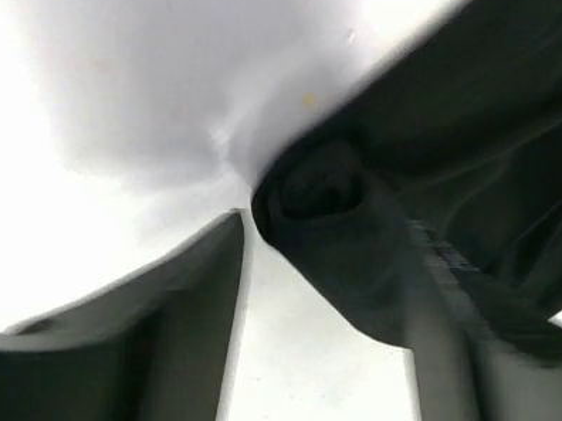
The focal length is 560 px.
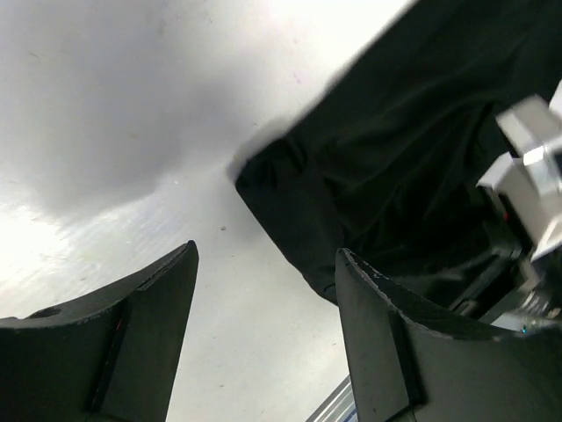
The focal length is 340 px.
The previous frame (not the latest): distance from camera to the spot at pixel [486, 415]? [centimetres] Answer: 6.0 cm
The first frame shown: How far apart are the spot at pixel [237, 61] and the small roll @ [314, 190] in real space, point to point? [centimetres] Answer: 5.0 cm
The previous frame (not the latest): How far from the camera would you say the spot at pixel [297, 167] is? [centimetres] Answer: 17.2 cm
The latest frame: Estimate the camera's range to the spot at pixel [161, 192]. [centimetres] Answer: 17.9 cm
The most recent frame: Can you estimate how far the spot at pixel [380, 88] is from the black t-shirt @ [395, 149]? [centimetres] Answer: 4.9 cm
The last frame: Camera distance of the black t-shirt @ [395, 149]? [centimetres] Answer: 25.6 cm
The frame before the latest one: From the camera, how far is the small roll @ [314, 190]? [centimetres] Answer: 17.5 cm
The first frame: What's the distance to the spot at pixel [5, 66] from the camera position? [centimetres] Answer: 12.5 cm
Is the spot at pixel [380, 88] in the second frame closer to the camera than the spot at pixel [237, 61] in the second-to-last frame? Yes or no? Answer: no
